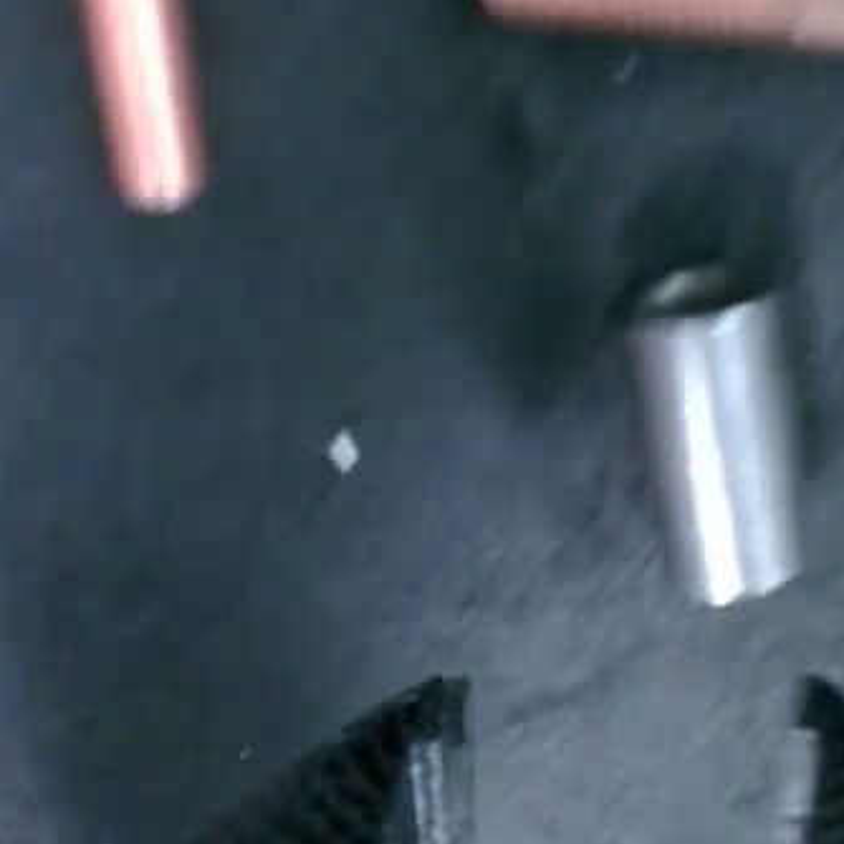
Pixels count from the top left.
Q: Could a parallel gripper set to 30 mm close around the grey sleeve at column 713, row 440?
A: Yep.
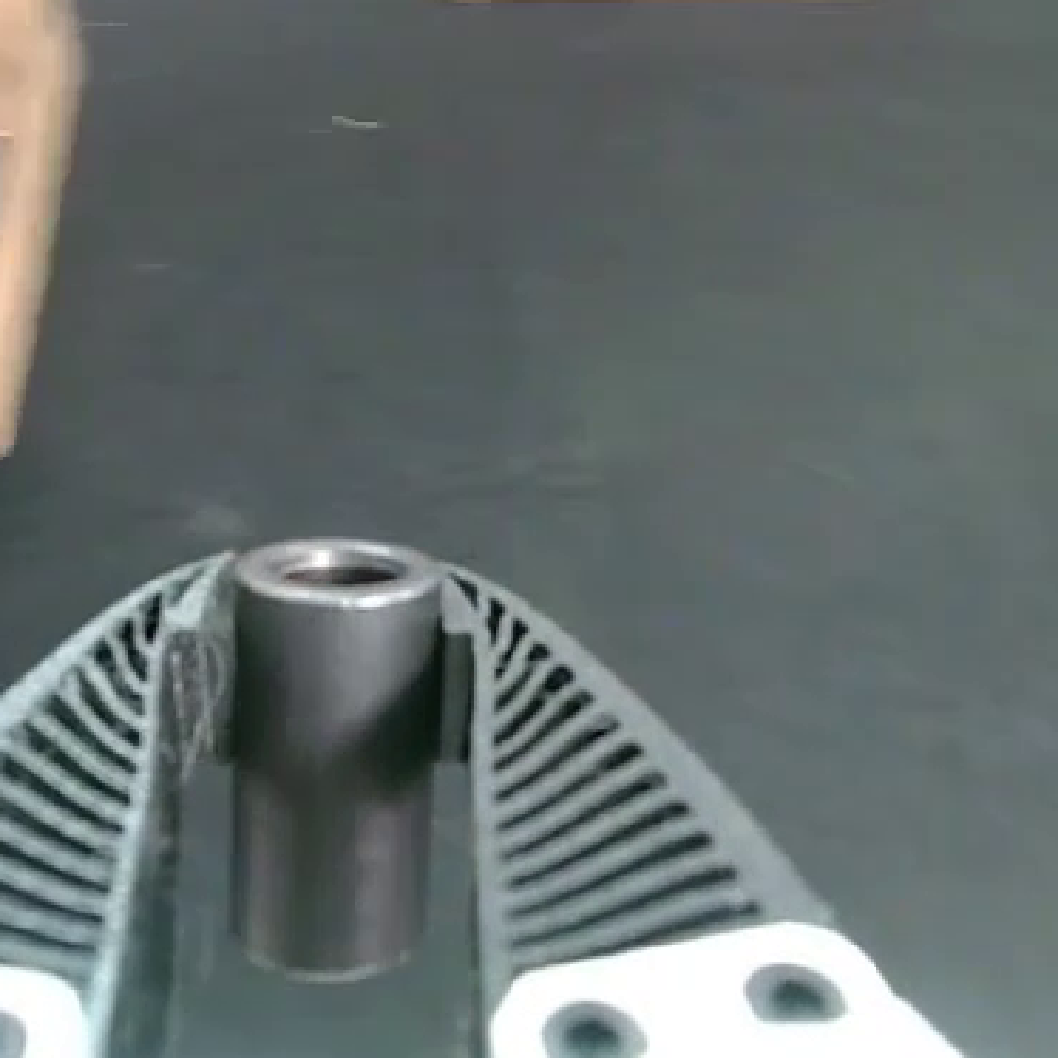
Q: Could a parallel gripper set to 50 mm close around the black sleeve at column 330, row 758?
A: Yep.
